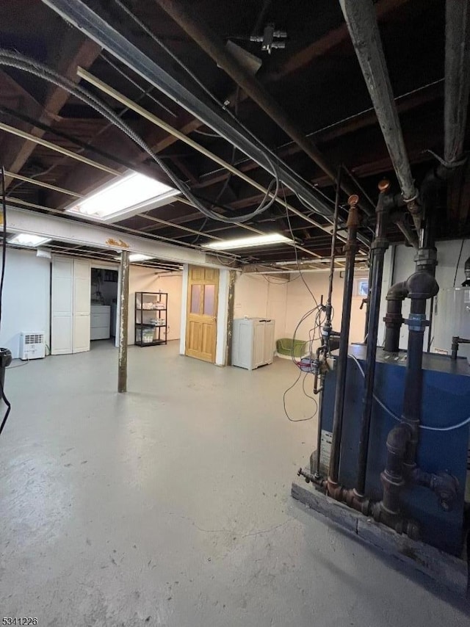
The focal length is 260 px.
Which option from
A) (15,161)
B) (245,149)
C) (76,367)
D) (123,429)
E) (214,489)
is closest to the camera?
(245,149)

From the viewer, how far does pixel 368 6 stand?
1.98 feet

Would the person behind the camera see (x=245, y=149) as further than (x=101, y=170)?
No

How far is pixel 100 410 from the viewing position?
10.7 ft

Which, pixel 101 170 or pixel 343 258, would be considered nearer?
pixel 101 170

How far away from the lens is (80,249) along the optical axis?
203 inches

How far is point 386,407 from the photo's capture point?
5.49 ft

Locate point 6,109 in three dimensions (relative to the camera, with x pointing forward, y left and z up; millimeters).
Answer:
(1154, 1015, 908)

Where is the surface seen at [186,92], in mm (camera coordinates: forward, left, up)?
(929, 174, 791)

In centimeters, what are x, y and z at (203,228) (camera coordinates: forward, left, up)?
(332, 40, 108)

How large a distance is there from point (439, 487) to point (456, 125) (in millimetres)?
1735

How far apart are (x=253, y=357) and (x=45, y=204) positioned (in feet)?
14.3

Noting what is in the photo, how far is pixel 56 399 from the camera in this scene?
140 inches

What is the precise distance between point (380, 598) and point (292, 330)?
20.0ft

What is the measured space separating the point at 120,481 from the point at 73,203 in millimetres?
2383

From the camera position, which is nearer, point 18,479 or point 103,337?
point 18,479

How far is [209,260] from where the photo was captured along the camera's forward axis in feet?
16.2

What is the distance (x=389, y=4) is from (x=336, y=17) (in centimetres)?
15

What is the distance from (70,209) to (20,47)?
1.67m

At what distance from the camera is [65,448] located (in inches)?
95.7

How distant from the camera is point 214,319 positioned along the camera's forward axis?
235 inches

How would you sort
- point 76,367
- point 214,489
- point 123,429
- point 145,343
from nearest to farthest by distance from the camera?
point 214,489 < point 123,429 < point 76,367 < point 145,343

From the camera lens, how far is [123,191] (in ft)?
6.86
